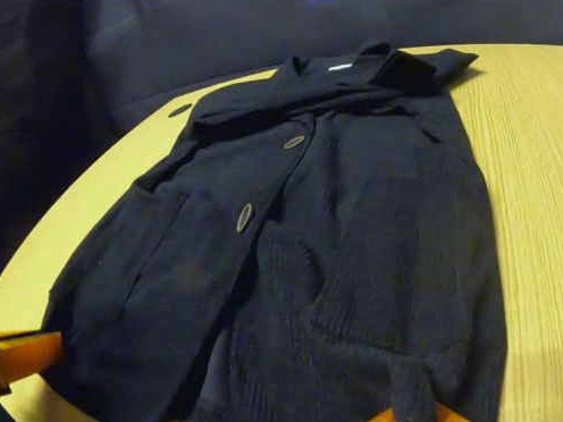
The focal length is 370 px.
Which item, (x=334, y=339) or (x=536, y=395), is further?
(x=334, y=339)

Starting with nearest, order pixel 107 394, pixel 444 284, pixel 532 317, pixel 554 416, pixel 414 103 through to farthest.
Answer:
pixel 554 416 < pixel 532 317 < pixel 444 284 < pixel 107 394 < pixel 414 103

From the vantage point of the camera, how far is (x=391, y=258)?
186 millimetres

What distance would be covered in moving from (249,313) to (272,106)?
0.259m

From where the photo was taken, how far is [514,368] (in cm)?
11.7

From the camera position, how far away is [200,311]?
20.8cm

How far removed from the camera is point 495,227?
0.604ft

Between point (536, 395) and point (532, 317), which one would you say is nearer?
point (536, 395)

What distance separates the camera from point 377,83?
1.132 ft

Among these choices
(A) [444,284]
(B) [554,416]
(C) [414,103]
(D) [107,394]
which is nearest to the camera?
(B) [554,416]

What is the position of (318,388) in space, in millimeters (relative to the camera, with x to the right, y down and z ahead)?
(12, 88, 148)

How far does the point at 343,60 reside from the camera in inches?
21.71

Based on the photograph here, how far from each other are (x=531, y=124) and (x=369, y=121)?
14.6cm

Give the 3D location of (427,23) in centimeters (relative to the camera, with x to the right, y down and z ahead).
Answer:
(24.7, -45.1, 64.0)

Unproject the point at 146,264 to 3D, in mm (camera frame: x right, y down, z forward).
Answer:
(-101, 38, 260)

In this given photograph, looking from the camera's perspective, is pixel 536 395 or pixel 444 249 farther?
pixel 444 249

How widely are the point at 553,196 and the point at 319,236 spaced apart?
149mm

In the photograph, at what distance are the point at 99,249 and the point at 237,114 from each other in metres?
0.204

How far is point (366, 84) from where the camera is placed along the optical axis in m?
0.356

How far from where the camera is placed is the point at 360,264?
189 mm

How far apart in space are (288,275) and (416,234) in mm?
75

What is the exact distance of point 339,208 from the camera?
24.4 cm

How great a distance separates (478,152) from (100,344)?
0.308 m
